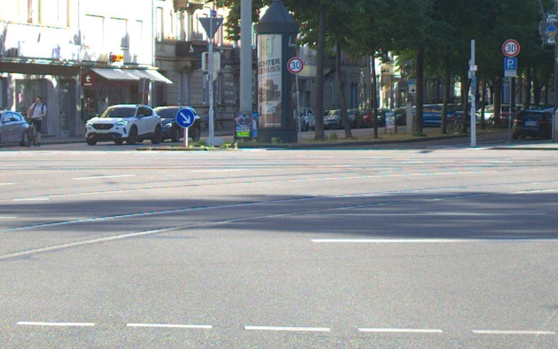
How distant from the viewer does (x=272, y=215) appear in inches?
783

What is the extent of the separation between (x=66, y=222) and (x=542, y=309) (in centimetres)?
782

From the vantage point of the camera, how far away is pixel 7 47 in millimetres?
77142

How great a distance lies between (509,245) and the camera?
16.8 meters

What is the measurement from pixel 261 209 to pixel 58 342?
1103 cm

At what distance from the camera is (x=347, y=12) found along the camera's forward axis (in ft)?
242

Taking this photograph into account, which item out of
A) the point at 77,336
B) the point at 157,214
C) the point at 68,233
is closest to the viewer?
the point at 77,336

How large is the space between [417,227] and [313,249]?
2.98m

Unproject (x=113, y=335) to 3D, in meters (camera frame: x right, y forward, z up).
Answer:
(-0.98, 10.53, -0.95)

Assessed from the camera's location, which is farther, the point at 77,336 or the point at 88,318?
the point at 88,318

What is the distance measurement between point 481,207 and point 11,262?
839 centimetres

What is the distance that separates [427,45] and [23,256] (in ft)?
212

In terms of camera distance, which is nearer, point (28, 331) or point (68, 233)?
point (28, 331)

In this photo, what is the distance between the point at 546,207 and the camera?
21.7 metres

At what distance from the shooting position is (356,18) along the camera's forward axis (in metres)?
74.2

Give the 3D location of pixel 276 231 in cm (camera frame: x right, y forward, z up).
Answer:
(-2, 1810, -58)

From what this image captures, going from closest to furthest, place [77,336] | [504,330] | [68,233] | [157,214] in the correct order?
[77,336], [504,330], [68,233], [157,214]

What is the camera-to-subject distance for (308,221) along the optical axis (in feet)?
62.6

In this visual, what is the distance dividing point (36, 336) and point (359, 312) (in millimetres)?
2405

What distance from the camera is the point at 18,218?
19.5 metres

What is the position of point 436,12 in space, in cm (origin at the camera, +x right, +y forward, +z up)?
(665, 7462, 678)

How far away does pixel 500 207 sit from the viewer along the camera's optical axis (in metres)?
21.6
